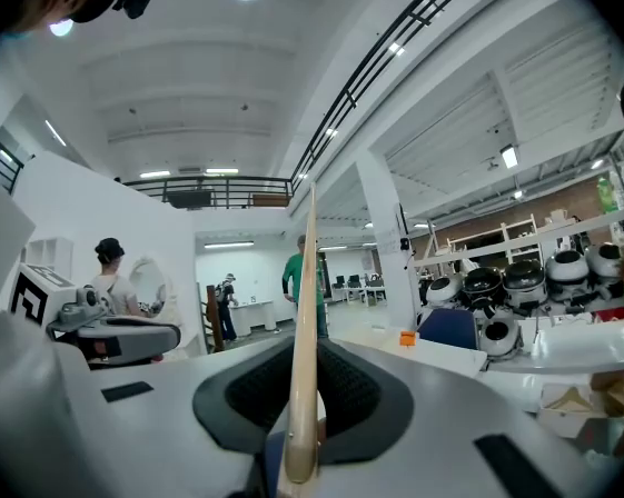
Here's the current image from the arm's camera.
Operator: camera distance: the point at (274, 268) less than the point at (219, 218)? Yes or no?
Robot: No
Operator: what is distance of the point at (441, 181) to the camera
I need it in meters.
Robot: 2.83
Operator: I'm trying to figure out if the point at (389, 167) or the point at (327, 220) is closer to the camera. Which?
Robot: point at (389, 167)
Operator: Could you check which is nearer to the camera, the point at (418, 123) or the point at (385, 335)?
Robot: point at (385, 335)
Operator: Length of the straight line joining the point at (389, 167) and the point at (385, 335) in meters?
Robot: 2.45
